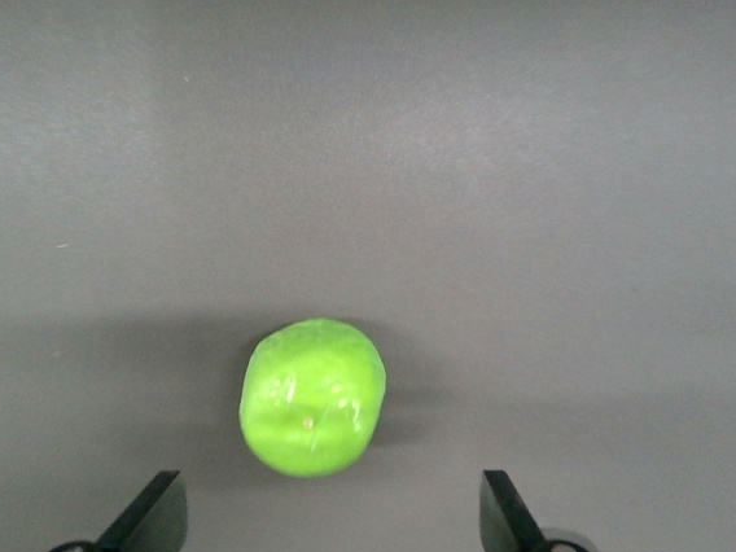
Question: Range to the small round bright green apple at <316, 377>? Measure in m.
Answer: 0.219

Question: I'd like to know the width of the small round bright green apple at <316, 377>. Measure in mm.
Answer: 63

